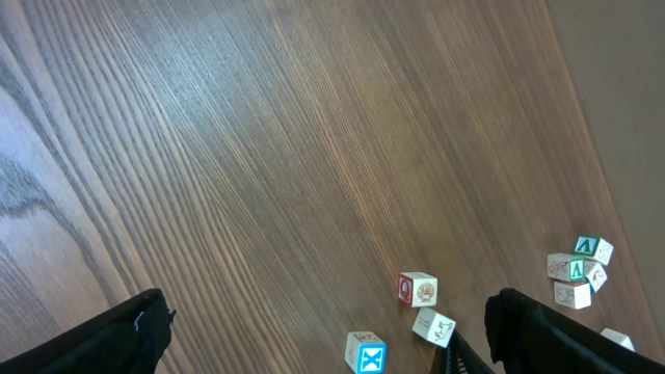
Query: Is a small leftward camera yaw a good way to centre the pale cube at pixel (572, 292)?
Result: no
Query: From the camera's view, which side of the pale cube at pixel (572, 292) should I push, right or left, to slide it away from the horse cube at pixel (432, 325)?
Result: left
